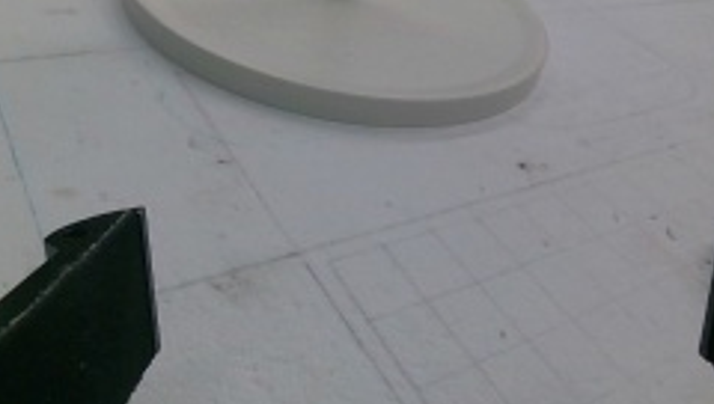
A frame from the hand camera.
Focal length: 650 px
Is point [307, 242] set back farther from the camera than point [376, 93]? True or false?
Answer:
False
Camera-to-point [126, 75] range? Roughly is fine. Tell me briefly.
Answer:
From the viewpoint of this photo, point [126, 75] is 0.25m away.
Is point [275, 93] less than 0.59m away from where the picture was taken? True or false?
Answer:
True
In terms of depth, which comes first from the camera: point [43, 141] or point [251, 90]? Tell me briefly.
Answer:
In the depth comparison of point [43, 141] and point [251, 90], the closer one is point [43, 141].
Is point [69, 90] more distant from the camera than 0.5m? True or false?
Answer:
False
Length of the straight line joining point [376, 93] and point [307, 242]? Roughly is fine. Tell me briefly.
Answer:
The distance from point [376, 93] to point [307, 242] is 0.08m.
